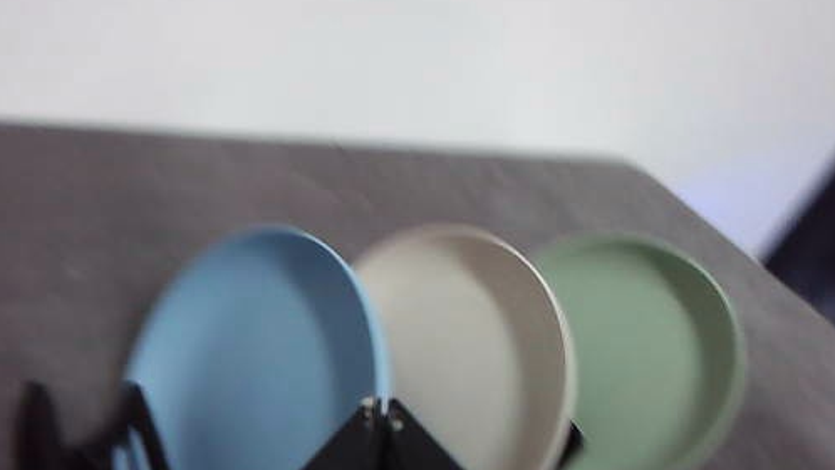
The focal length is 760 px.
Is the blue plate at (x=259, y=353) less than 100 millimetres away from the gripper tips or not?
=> No
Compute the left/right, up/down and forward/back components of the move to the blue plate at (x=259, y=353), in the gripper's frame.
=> Left by 69 millimetres; down by 121 millimetres; forward by 270 millimetres
